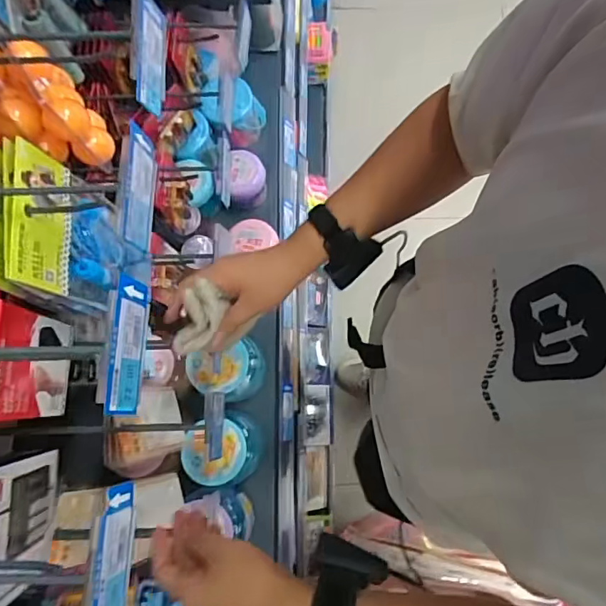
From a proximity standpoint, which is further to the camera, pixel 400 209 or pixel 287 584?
pixel 400 209

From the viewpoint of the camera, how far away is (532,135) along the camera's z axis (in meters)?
0.272

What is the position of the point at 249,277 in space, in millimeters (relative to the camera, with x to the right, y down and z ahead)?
(-53, -27, 527)

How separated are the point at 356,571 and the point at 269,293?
0.282 m

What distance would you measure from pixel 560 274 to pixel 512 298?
5.0 cm

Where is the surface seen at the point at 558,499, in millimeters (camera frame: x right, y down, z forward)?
(127, 97, 235)

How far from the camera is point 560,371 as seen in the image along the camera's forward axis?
0.799 feet

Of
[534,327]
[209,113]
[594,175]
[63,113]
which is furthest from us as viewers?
[209,113]

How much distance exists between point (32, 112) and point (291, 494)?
86.3 centimetres

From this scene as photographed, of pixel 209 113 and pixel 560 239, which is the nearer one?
pixel 560 239

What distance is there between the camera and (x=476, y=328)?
332 mm

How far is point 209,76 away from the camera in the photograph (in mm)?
883

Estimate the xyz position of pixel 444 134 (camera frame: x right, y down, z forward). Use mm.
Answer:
(142, -168, 478)

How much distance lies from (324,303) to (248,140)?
1.758ft

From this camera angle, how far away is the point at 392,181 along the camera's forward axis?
1.641 ft

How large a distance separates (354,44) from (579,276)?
161.1cm

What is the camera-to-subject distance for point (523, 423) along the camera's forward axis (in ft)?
0.863

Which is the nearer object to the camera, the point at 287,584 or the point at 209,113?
the point at 287,584

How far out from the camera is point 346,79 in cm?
168.8

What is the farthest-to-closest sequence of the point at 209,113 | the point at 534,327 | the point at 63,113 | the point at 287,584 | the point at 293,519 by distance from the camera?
1. the point at 293,519
2. the point at 209,113
3. the point at 63,113
4. the point at 287,584
5. the point at 534,327

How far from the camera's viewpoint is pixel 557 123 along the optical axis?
24.7 centimetres

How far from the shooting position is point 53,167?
1.604 feet

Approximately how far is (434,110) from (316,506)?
1.052 m
